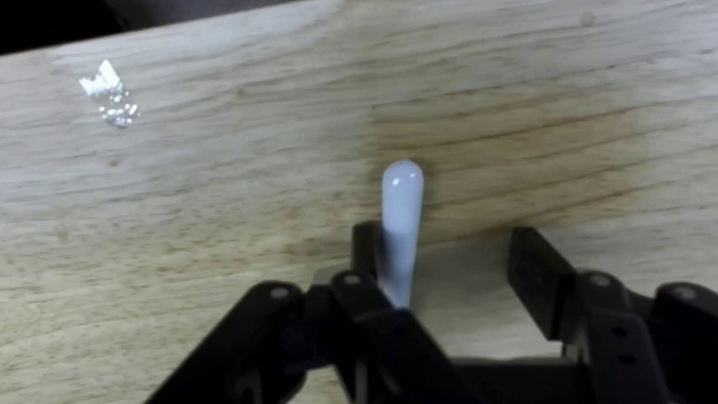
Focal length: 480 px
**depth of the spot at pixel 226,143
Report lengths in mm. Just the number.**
162

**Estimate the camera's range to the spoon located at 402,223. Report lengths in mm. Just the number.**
161

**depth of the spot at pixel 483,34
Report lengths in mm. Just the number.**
150

